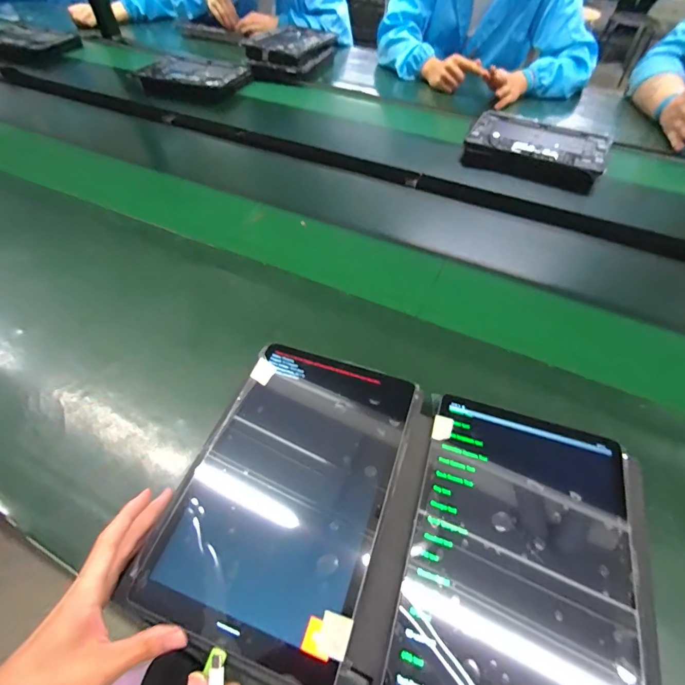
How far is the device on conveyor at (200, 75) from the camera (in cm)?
98.4
